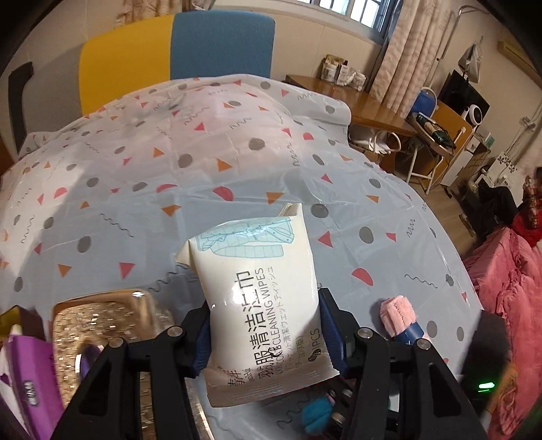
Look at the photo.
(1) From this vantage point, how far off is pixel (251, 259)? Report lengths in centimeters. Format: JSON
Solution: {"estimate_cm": 10.3}
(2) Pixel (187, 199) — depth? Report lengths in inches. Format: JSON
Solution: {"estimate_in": 12.5}
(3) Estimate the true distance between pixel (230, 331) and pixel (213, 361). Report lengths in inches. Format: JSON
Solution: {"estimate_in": 0.8}
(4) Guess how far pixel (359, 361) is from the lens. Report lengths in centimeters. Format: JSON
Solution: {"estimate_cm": 6.4}
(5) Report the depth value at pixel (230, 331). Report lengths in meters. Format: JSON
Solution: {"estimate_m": 0.091}
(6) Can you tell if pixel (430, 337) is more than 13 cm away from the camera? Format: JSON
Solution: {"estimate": true}
